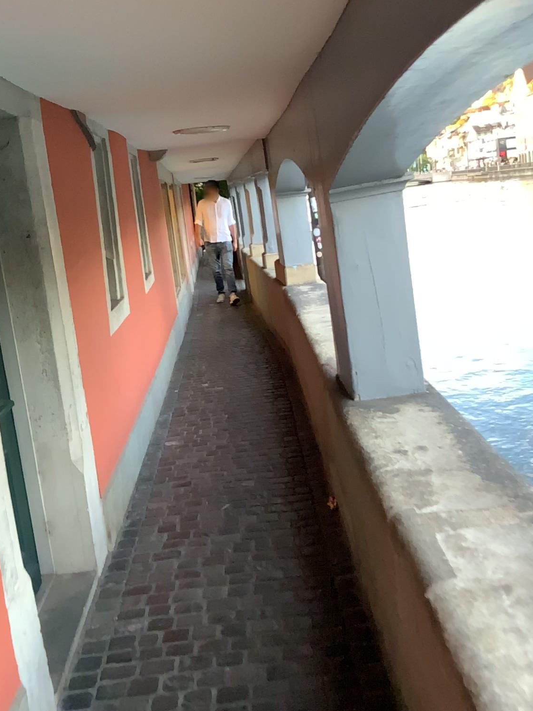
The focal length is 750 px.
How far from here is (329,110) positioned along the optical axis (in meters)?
2.45

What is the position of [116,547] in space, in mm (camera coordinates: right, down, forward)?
(-681, 873, 3483)

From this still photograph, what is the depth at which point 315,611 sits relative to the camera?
2786 mm

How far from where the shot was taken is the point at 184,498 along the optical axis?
13.2ft

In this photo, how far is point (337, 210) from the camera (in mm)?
3015

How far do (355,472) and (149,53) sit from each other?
1.46 metres

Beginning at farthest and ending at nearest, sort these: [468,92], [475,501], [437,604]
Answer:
[475,501] → [468,92] → [437,604]

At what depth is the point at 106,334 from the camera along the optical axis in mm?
4096

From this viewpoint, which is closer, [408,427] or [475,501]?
[475,501]

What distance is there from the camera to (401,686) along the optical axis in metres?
2.18

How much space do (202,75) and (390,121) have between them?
1033 mm

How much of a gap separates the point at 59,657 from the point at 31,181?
1.75 meters

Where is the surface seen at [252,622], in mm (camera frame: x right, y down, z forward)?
(-52, 952, 2754)

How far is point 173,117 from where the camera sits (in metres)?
4.12

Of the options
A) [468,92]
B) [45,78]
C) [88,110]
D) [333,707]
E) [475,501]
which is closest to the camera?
[468,92]

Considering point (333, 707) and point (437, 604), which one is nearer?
point (437, 604)

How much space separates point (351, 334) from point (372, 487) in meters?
0.88

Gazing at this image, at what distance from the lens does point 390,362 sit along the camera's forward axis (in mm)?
3016

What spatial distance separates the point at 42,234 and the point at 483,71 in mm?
1978

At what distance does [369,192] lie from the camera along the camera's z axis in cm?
291

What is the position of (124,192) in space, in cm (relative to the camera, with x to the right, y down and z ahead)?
(-91, -104, 477)

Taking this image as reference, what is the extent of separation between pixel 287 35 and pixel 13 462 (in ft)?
4.94

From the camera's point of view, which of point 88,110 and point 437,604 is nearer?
point 437,604
